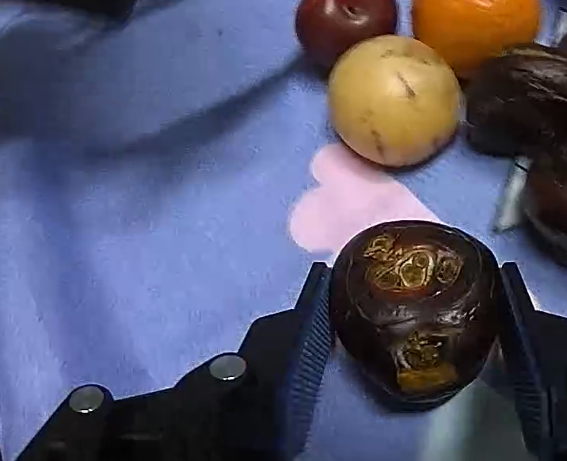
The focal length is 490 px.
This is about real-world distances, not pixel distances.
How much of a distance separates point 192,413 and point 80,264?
4.27 inches

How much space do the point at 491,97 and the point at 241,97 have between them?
97mm

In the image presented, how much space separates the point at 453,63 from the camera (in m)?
0.14

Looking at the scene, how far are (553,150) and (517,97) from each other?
0.02 meters

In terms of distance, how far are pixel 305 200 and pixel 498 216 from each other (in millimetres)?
60

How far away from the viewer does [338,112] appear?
0.469 ft

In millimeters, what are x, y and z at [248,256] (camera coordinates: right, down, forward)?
(-11, 8, 149)

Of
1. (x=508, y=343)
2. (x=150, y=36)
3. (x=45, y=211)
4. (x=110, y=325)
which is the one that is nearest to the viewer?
(x=508, y=343)

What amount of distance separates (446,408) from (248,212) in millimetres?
84

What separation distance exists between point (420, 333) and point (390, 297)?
0.40 inches

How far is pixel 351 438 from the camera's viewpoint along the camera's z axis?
11.7 centimetres

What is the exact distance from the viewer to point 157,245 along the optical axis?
0.16 meters

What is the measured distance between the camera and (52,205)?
0.593 ft

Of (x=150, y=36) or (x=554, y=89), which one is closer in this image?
(x=554, y=89)

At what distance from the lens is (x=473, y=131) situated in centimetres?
13.5

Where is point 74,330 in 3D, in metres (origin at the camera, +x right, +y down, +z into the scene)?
(-0.072, 0.035, 0.152)

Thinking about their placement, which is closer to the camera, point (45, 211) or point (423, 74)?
point (423, 74)

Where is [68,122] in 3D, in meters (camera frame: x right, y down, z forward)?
(-0.100, -0.043, 0.202)

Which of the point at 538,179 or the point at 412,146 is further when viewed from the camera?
the point at 412,146

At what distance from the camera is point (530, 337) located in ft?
0.27

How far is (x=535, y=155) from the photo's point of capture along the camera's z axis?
0.382ft

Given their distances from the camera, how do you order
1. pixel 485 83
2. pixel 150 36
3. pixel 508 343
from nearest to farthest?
pixel 508 343, pixel 485 83, pixel 150 36

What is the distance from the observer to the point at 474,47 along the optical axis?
13.3 centimetres
